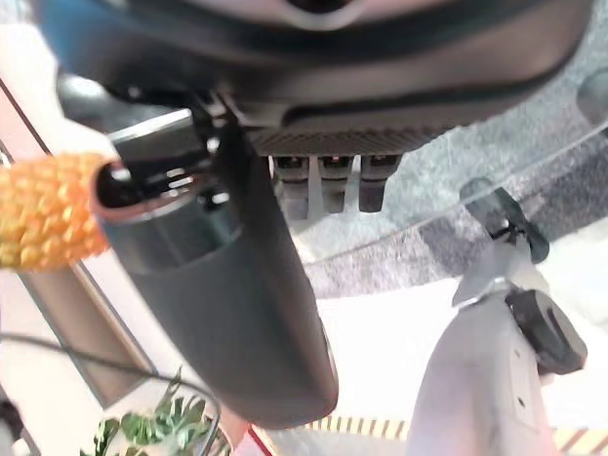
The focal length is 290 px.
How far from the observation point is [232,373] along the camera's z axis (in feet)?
0.23

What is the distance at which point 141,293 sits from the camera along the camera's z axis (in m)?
0.06

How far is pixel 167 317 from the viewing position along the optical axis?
0.06 m

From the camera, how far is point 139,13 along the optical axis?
0.04m

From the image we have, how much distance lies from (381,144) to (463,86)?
29 millimetres

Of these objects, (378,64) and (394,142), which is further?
(394,142)

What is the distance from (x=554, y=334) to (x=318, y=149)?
291mm

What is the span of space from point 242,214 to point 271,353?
35 mm

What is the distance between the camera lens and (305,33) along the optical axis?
4.3 cm

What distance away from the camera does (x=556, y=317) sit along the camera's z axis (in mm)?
271

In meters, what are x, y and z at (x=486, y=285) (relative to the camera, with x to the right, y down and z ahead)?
(0.203, 0.065, 0.325)

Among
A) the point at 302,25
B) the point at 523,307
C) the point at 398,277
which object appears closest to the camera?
the point at 302,25

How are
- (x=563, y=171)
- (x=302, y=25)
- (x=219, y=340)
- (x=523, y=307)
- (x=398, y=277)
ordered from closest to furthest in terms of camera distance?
(x=302, y=25)
(x=219, y=340)
(x=523, y=307)
(x=563, y=171)
(x=398, y=277)

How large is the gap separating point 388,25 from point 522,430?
21.7 cm

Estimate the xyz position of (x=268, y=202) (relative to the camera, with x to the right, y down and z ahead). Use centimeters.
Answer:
(-0.8, -0.6, 6.6)

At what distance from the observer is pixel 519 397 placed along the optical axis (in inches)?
7.12

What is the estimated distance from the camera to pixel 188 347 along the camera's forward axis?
6.6cm

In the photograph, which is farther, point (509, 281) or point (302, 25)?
point (509, 281)

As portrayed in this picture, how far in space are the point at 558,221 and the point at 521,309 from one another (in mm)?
449

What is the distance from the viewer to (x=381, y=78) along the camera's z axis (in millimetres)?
49

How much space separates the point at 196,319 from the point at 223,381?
2.0 centimetres

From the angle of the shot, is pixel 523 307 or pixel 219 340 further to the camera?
pixel 523 307

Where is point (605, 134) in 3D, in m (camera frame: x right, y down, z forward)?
(0.513, -0.159, 0.493)
